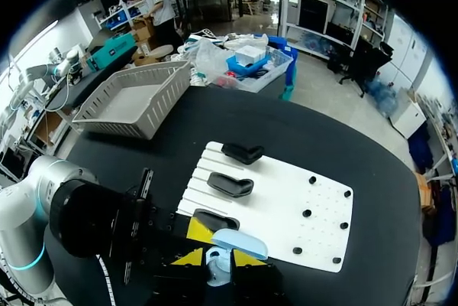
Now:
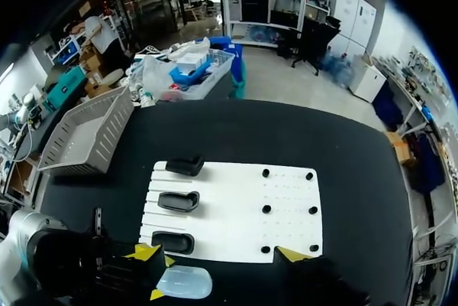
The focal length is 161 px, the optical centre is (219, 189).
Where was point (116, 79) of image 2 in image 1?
[165, 53]
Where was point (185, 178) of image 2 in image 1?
[238, 165]
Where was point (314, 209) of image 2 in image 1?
[345, 225]
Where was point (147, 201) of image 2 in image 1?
[193, 177]
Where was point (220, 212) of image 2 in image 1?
[265, 204]
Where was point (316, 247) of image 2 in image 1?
[339, 260]
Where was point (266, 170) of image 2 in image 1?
[313, 178]
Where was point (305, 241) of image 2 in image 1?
[331, 252]
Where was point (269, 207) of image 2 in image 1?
[309, 212]
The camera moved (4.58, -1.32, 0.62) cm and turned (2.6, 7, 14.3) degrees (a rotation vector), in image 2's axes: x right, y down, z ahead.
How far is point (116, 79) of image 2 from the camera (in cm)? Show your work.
Same point in image 1: (165, 53)
Lens distortion: too large to triangulate
Depth ≈ 127.4 cm
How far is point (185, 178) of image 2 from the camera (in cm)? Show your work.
Same point in image 1: (238, 165)
Lens distortion: small
Corrected for the turn = (238, 165) rotated by (-2.6, -7, -14.3) degrees = (213, 171)
Parallax in x = 213 − 185 = 28 px
Pixels from centre = 213 − 219 = -6 px
Depth = (focal length × move right − pixels from centre × move ahead) ÷ parallax = (161 × 4.58 − (-6) × 0.62) ÷ 28 = (737.38 − (-3.72)) ÷ 28 = 741.1 ÷ 28 = 26.5 cm
